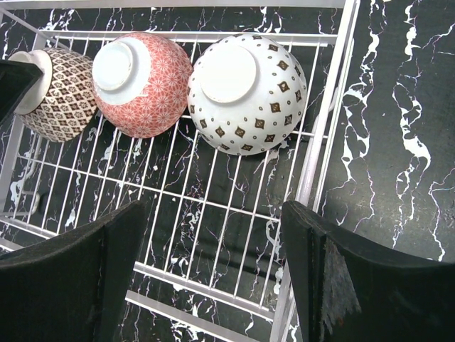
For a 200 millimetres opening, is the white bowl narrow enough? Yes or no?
Yes.
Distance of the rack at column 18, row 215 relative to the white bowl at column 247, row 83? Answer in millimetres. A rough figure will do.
429
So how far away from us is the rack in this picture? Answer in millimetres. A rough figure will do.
434
